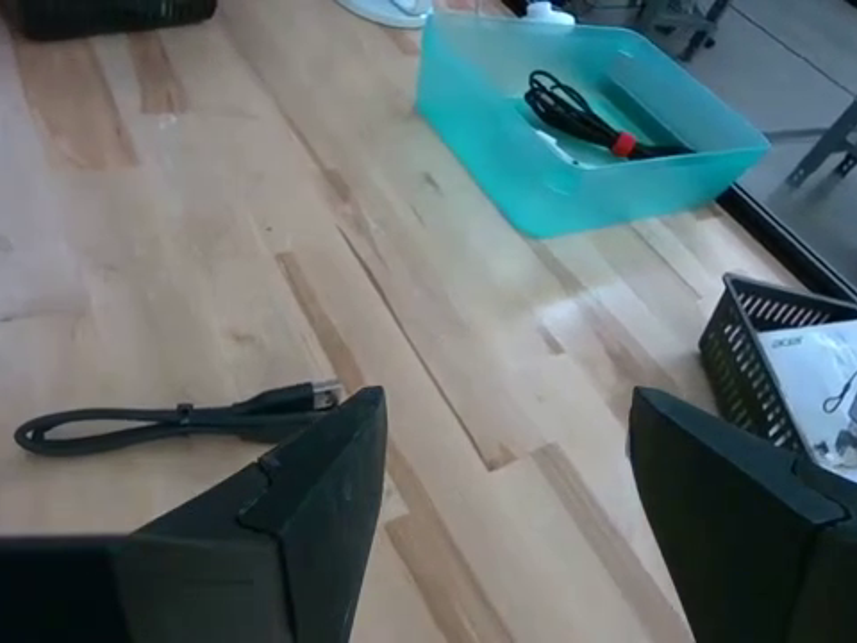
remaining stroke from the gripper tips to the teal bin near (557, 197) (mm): 276
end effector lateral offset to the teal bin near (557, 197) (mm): 48 right
